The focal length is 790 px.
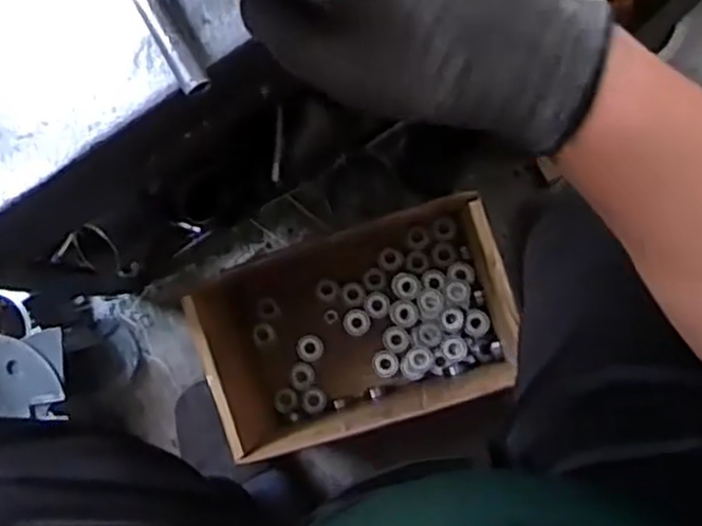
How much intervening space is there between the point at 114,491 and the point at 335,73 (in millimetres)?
385

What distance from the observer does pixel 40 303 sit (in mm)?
857

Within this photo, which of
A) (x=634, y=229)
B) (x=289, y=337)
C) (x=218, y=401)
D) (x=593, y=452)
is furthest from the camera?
(x=289, y=337)

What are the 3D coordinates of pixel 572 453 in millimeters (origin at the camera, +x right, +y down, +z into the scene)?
(144, 124, 520)

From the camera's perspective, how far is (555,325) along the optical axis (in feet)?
1.677

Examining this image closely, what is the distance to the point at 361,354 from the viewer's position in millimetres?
943

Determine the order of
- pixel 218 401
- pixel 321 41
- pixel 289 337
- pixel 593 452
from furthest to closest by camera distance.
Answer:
pixel 289 337 → pixel 218 401 → pixel 593 452 → pixel 321 41

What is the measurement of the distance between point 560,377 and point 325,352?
46.1 centimetres

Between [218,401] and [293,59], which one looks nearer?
[293,59]

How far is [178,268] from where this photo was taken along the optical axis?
99.6 centimetres

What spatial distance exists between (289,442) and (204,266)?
30.4 cm

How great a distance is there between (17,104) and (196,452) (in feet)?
1.686

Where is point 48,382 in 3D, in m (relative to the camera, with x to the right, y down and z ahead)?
(-0.335, 0.133, 0.852)

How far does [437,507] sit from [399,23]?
349 mm

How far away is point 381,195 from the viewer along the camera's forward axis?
97.6 cm

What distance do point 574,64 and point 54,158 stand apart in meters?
0.381

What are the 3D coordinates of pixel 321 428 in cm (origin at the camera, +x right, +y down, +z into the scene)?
(-2.9, 16.5, 78.4)

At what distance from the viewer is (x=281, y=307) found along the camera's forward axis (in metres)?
0.944

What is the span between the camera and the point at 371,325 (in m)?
0.943

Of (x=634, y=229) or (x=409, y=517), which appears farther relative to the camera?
(x=409, y=517)

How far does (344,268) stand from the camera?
0.943 m

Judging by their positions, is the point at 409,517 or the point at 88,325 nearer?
the point at 409,517

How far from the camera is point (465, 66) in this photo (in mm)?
305
